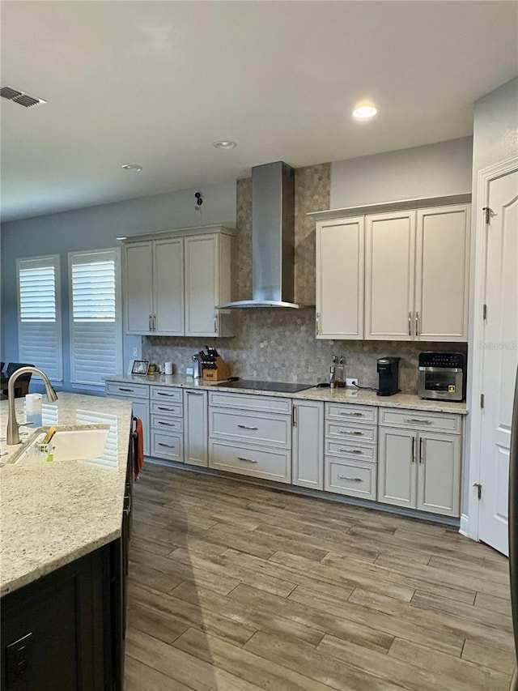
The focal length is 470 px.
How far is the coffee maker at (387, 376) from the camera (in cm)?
384.2
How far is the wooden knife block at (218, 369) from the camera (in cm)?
483.6
